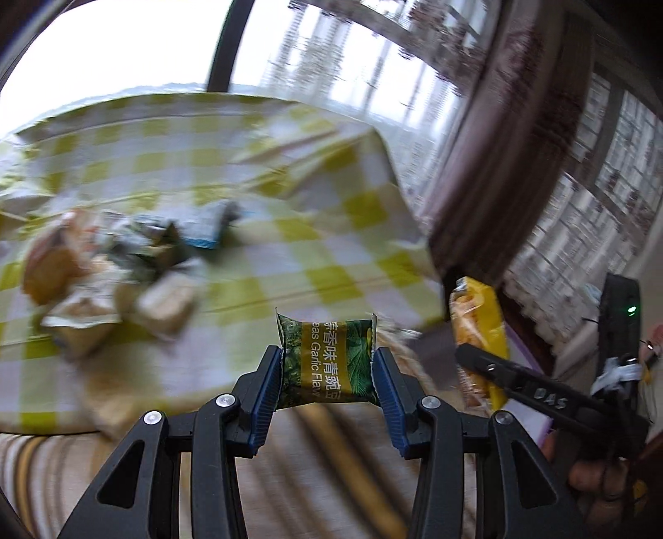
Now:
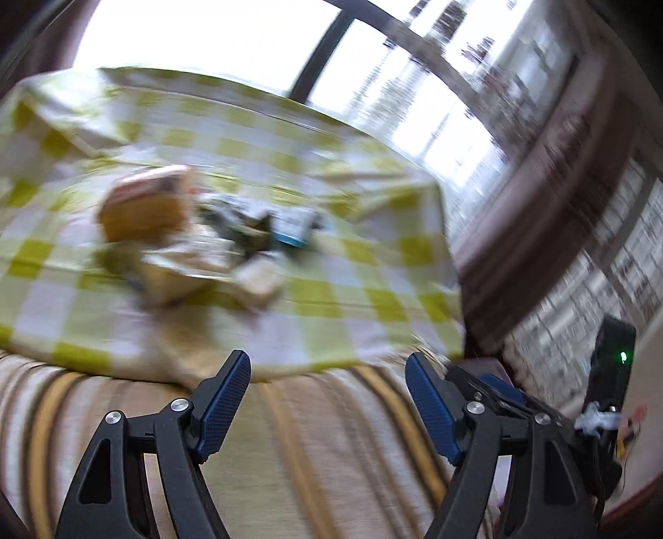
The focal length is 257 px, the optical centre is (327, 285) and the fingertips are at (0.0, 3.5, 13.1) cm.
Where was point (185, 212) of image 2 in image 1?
[80, 257]
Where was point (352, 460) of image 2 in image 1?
[264, 506]
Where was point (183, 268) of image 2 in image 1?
[77, 321]
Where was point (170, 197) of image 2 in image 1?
[63, 250]
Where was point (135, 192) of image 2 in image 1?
[39, 254]
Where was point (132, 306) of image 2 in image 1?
[63, 364]
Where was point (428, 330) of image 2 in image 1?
[392, 299]
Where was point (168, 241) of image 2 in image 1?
[68, 294]
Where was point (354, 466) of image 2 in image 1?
[268, 512]
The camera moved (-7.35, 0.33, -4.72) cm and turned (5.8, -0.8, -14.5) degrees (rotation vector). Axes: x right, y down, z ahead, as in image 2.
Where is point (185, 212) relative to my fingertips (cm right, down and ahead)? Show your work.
Match in image 1: (80, 257)
Lens distortion: too large to triangulate
Depth by eye ≈ 19.5 cm
Right of the camera ≈ -12.6 cm
Down from the camera ≈ -6.5 cm
Offset = (right, down, depth) − fingertips = (-12.6, -6.5, 19.5) − (0.0, 3.5, 13.1) = (-12.6, -10.0, 6.4) cm
Would the fingertips close on that exact spot? no
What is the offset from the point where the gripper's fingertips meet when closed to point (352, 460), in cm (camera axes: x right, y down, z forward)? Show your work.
Match in image 1: (264, 506)
Lens distortion: too large to triangulate
Depth by eye ≈ 12.9 cm
Right of the camera ≈ 1.5 cm
Down from the camera ≈ 10.6 cm
Offset = (right, down, depth) − fingertips = (1.5, 10.6, 12.9) − (0.0, 3.5, 13.1) = (1.5, 7.1, -0.2) cm
Would the fingertips close on that exact spot? no
